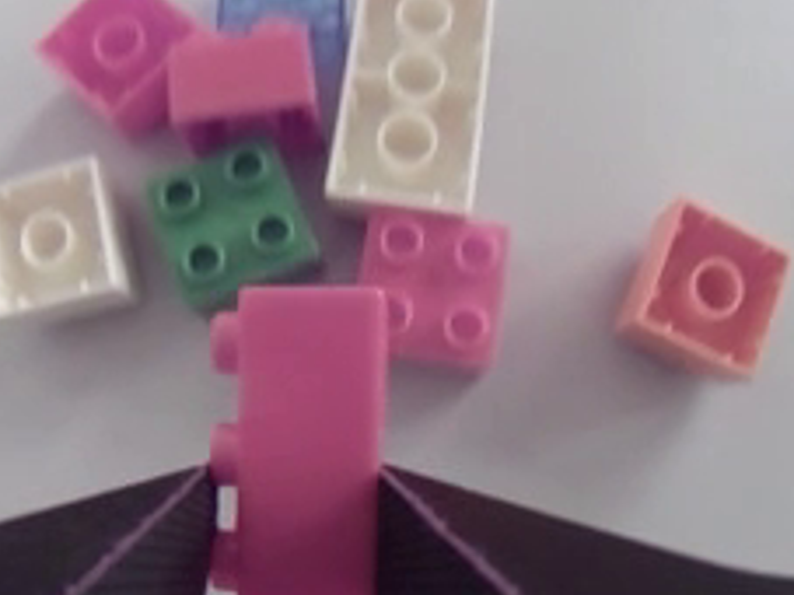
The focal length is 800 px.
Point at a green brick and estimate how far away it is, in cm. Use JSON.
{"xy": [232, 229], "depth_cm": 17.3}
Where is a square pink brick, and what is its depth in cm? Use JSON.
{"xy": [124, 29], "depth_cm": 18.7}
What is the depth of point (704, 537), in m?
0.165
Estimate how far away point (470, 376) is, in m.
0.180
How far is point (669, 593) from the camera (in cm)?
5.6
